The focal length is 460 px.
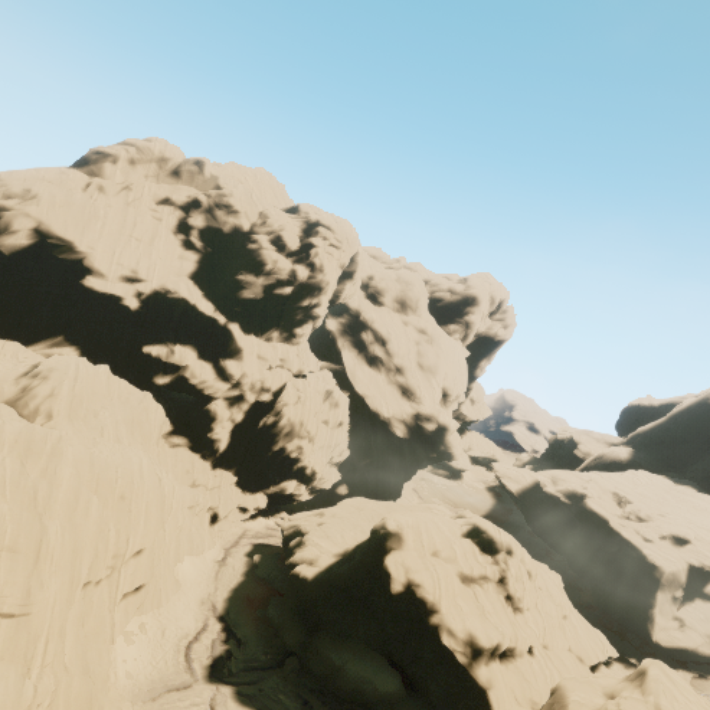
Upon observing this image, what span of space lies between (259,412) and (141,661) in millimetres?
27035

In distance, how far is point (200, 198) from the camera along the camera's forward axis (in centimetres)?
5864

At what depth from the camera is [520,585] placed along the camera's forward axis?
107 feet

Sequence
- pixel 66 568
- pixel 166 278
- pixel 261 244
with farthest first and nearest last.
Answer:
pixel 261 244, pixel 166 278, pixel 66 568

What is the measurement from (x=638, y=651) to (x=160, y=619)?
47.1 meters

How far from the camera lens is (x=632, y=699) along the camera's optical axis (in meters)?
19.2

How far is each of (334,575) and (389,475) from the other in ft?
119

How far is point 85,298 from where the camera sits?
4896 cm

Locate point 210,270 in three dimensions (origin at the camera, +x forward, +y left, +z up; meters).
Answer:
(56.74, 16.85, 9.94)

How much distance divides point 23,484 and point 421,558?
77.7 ft

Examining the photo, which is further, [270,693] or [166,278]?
[166,278]

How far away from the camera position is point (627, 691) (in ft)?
65.2

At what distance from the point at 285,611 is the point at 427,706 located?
40.3ft

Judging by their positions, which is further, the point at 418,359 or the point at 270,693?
the point at 418,359

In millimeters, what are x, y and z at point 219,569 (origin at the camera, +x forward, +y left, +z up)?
(41238, 11918, -19203)

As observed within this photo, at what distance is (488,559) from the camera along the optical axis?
3320cm

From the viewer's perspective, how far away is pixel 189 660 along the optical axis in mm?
29719

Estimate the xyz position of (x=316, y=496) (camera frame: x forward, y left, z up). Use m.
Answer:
(68.15, 5.56, -21.08)

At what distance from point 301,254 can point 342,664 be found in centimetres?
4341

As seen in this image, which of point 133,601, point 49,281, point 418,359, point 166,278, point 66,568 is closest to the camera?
point 66,568

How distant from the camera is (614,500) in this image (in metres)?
61.1

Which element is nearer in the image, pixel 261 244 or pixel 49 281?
pixel 49 281

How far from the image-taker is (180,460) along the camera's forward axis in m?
47.2
